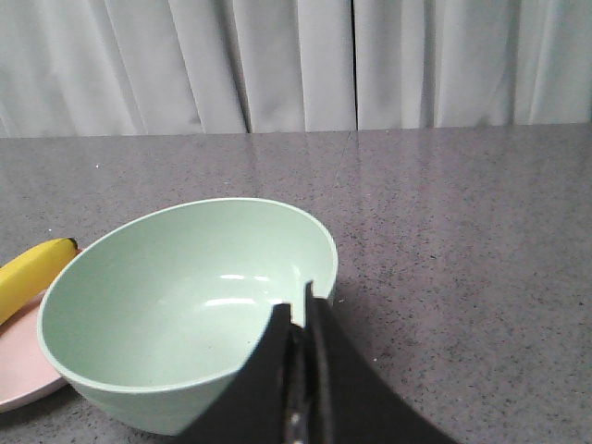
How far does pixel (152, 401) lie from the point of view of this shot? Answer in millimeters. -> 233
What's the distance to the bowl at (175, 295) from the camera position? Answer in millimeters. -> 397
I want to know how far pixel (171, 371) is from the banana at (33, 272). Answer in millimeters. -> 189
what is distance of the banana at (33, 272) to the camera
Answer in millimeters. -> 440
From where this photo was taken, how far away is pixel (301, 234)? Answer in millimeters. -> 365
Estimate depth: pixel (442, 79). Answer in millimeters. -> 702
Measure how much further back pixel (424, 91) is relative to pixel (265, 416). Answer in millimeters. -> 651
